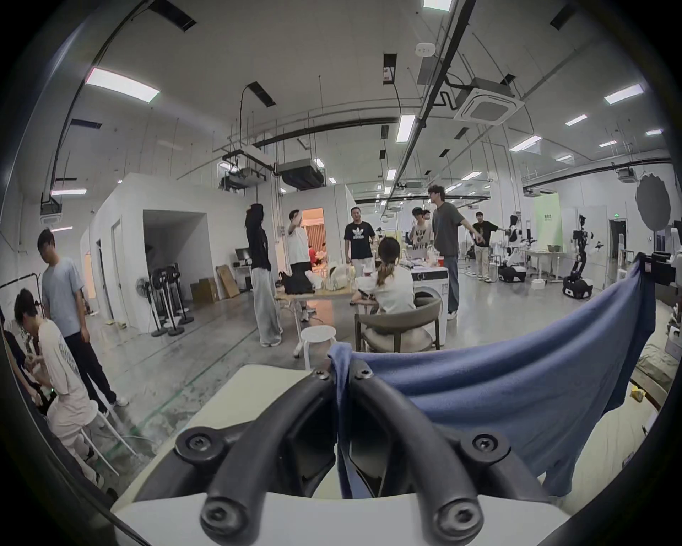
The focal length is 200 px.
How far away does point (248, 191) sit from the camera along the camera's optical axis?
6163 millimetres

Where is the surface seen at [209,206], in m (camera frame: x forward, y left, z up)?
(4.488, 3.564, 1.796)

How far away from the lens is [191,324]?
3.110 meters

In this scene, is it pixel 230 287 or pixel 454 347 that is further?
pixel 230 287

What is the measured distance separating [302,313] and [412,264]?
194.7 cm

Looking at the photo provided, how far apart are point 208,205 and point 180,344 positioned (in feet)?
12.422

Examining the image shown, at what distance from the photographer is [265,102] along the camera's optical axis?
3980 millimetres

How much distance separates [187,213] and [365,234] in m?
4.352

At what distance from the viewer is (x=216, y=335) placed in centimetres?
266.7

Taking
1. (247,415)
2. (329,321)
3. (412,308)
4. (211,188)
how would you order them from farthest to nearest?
1. (211,188)
2. (329,321)
3. (412,308)
4. (247,415)

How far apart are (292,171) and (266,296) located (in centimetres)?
442.8

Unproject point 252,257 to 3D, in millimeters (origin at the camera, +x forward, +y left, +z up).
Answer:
(2213, 1052, 189)

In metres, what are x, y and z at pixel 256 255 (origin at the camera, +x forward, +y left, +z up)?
(2.192, 0.987, 0.211)

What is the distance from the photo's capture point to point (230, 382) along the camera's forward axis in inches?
32.50

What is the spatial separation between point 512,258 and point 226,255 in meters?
7.526

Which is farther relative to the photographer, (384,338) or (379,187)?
(379,187)

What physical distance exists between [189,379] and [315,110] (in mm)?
6716

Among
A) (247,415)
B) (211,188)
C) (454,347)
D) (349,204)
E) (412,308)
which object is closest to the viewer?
(247,415)

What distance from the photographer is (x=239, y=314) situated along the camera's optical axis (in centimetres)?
365.0

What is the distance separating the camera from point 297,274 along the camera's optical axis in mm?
2031

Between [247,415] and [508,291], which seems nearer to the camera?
[247,415]

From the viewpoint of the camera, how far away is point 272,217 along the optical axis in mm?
6247

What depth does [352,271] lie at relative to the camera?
6.465 feet
